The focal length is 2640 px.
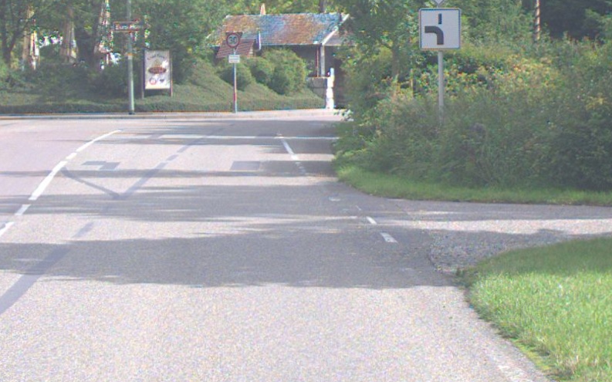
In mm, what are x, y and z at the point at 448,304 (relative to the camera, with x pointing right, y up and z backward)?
(998, -793, -18636)

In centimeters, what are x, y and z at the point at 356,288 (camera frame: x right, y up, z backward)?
(39, -74, -2019)

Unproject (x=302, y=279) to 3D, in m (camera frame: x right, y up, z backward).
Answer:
(-0.03, -0.70, -21.05)

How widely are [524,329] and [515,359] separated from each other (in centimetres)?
154

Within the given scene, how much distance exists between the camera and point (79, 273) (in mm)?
21717

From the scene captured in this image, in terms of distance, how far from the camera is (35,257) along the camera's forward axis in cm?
2379

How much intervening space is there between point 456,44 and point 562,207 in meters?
5.82

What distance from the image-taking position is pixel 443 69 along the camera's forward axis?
4643 centimetres

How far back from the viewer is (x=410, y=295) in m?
19.4

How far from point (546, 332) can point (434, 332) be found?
0.97 m

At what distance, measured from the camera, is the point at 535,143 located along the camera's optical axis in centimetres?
3702

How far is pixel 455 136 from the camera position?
129ft

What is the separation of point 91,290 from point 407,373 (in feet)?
20.0

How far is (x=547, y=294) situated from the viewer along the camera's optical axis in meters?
18.1

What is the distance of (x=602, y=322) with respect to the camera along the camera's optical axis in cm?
1579

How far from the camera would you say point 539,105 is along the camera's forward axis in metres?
41.0
